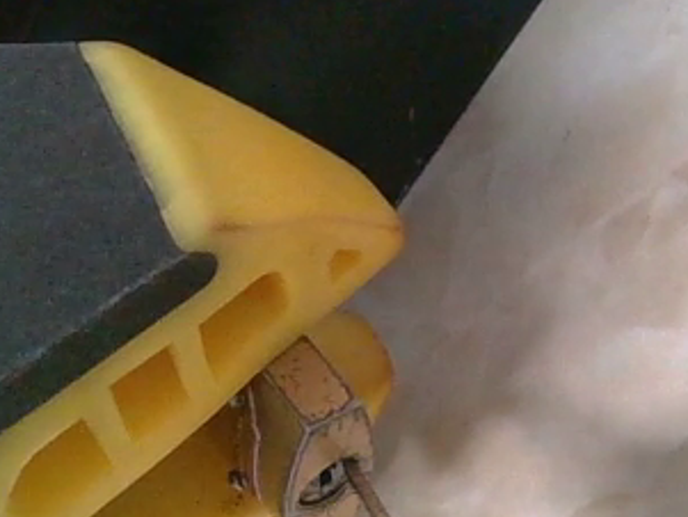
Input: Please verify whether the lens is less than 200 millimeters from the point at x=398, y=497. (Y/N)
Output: Y
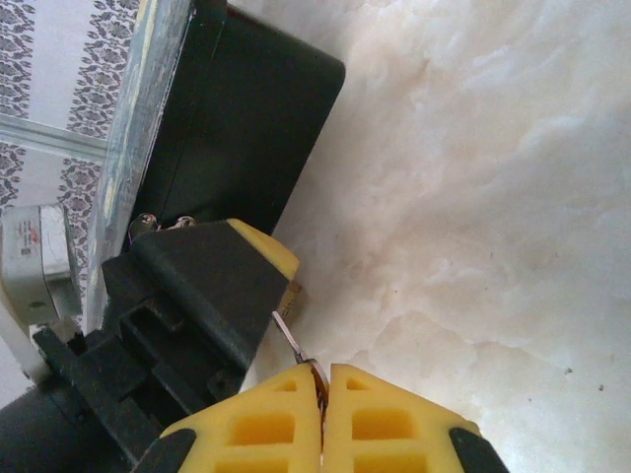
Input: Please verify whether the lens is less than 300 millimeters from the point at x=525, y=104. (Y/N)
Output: Y
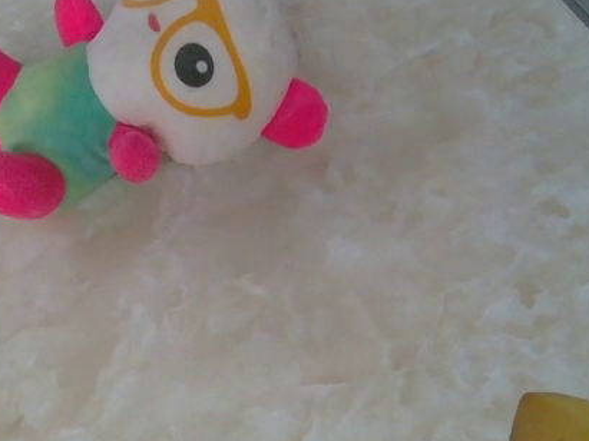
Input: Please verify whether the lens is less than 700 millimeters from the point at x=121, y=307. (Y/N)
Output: Y
